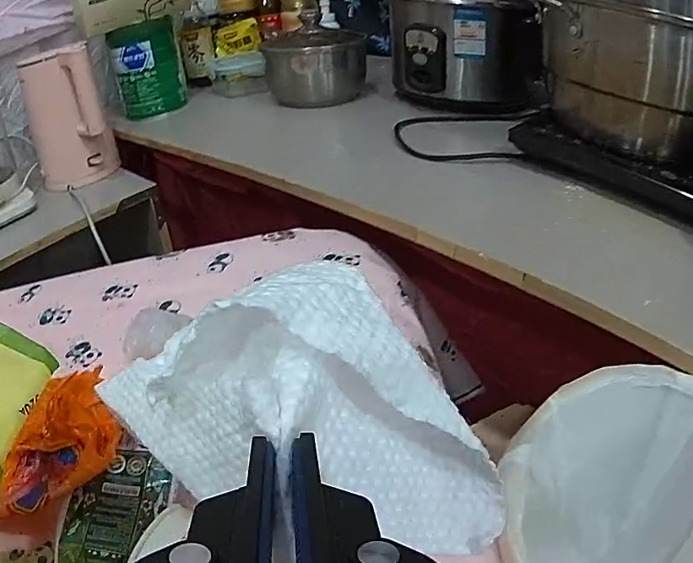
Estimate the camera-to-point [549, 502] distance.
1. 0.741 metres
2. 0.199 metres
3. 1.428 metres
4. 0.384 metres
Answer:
4
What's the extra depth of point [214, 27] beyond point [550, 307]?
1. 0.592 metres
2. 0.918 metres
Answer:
1
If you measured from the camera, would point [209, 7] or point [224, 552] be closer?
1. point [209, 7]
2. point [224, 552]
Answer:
2
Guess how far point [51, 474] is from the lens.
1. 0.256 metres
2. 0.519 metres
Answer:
1
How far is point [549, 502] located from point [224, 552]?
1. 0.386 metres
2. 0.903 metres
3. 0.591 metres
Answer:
1
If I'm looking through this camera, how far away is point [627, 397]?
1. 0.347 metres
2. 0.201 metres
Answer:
1
